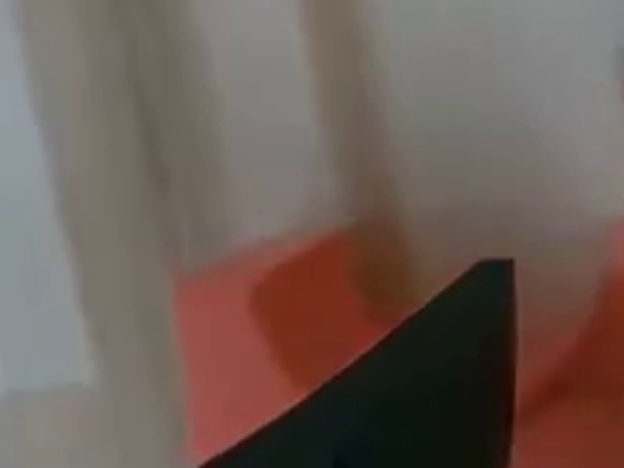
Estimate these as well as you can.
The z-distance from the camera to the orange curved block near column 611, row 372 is 108 mm.
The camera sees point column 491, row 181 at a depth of 121 mm.
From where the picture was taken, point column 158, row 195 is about 138 mm away.
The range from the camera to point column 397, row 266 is 128 mm.
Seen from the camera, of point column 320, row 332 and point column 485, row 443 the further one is point column 320, row 332.
